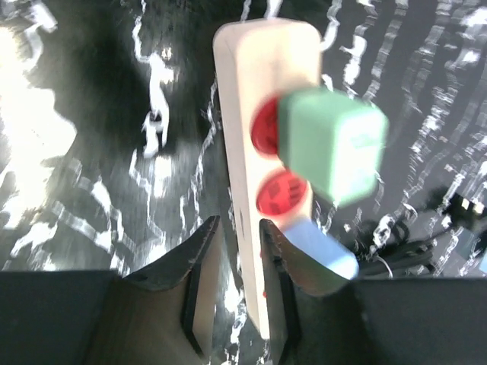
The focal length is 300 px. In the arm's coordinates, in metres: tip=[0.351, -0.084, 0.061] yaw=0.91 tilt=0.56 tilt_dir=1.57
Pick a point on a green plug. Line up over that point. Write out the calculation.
Green plug: at (332, 133)
Going straight down, the gripper lands at: (206, 178)
Error right in the picture ~ 0.027 m
Error up in the picture ~ 0.051 m
Picture right, in the arm's axes = (cos(yaw), sin(yaw)) = (cos(0.91), sin(0.91)) = (0.614, 0.790)
Picture up, in the arm's axes = (-sin(yaw), cos(yaw)) = (-0.790, 0.614)
Move = error right * picture right + error up * picture up = 0.027 * (0.614, 0.790) + 0.051 * (-0.790, 0.614) = (-0.024, 0.053) m
New position = tip + move = (0.351, -0.084) + (-0.024, 0.053) = (0.327, -0.031) m
Length of the move = sqrt((-0.024)**2 + 0.053**2) = 0.058 m
Lined up to begin with (within 0.02 m)? 0.058 >= 0.02, so no
